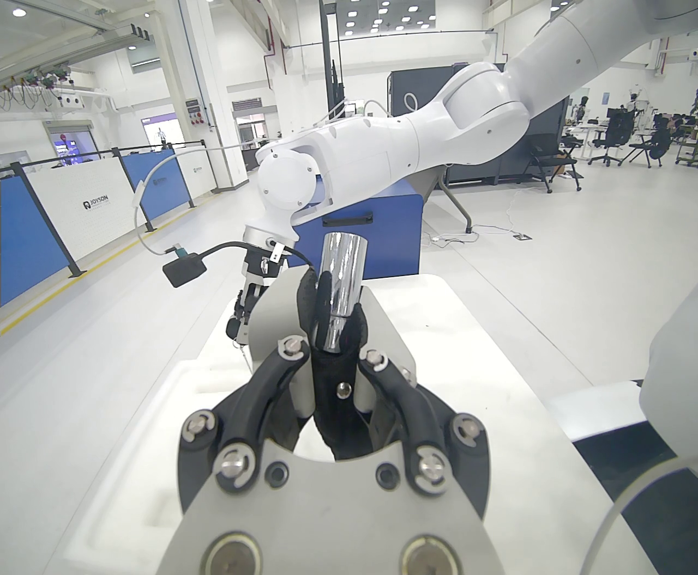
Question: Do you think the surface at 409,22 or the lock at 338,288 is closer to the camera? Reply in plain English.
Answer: Going with the lock at 338,288.

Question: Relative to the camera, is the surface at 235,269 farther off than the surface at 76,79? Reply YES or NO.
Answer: NO.

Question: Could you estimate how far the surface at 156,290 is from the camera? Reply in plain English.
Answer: Roughly 2.23 metres.

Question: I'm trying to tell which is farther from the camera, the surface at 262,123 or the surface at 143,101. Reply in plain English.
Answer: Farther: the surface at 262,123

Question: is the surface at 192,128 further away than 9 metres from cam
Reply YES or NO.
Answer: NO.

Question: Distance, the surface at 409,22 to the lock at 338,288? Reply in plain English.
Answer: It's about 7.76 metres.

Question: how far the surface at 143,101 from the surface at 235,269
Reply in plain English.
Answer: It comes to 5.59 metres.

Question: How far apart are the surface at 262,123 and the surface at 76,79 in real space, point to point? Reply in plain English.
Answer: 3.80 metres or so.

